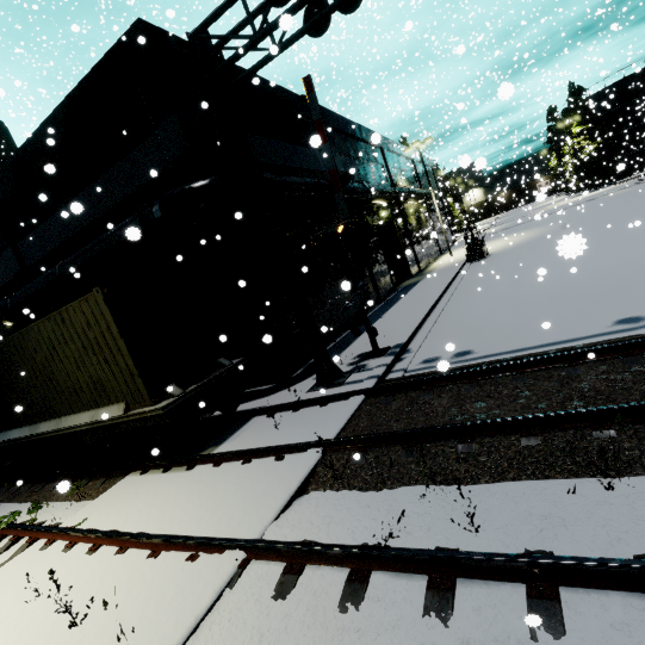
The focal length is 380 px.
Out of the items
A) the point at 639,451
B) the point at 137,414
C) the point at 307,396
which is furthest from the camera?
the point at 307,396

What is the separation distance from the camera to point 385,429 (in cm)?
658

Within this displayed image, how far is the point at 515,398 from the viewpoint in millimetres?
6125

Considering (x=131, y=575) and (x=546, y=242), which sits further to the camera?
(x=546, y=242)

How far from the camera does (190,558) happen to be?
478 centimetres

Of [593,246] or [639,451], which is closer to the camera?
[639,451]

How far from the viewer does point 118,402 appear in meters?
8.49

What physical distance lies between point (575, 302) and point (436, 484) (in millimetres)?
8003

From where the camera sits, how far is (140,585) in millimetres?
4602

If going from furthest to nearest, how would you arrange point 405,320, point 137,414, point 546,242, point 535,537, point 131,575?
point 546,242 → point 405,320 → point 137,414 → point 131,575 → point 535,537

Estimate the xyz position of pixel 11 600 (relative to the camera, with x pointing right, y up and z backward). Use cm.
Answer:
(-455, -407, -533)

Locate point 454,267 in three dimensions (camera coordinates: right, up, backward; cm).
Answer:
(858, 350, -2509)

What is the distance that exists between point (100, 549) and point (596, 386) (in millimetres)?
8060

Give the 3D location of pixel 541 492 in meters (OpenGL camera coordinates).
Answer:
(2.36, -1.84, -4.05)

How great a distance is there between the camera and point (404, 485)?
16.5 feet

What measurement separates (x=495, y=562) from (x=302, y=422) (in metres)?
5.33

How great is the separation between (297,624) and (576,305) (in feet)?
32.7

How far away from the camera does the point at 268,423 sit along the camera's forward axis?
8773 millimetres

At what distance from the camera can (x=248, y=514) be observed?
17.5 ft

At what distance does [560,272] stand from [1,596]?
1723 centimetres

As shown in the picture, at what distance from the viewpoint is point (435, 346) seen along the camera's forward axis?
10900 millimetres

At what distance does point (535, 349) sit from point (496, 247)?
24.8 metres

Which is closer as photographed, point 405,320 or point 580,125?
point 405,320
